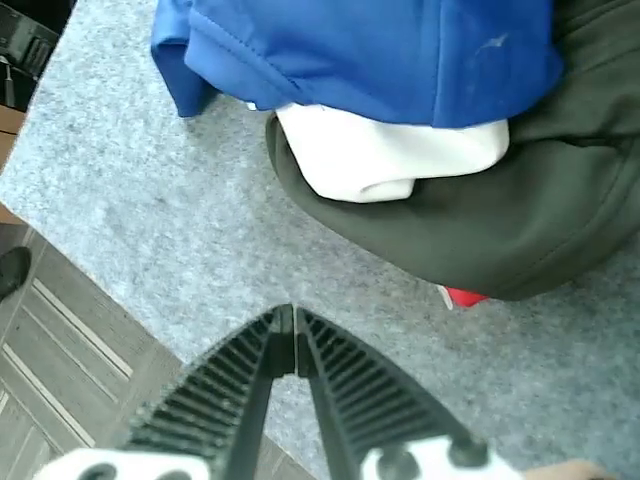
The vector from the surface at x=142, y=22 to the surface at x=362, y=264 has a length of 236 millimeters.
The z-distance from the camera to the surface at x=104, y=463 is 72 millimeters.
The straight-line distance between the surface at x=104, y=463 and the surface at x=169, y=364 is 1157 millimeters.
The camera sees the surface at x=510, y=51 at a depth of 151 millimeters.
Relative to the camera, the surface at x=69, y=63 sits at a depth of 344 millimeters.
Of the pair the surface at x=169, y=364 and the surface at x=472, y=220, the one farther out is the surface at x=169, y=364.
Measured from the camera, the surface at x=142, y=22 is 320 millimeters away.
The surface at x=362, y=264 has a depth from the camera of 243 millimeters.
